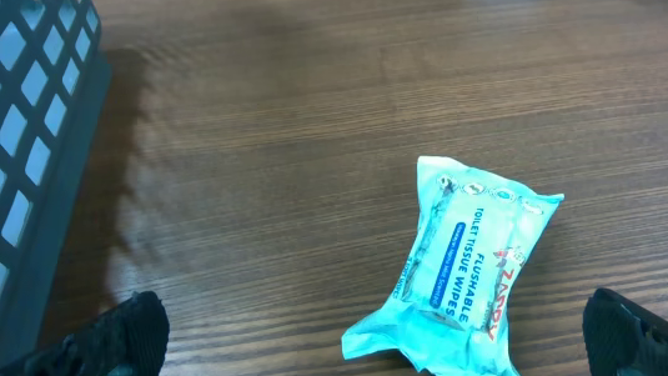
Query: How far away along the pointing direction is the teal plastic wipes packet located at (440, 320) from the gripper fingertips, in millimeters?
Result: 55
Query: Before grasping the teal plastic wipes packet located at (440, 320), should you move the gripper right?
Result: Yep
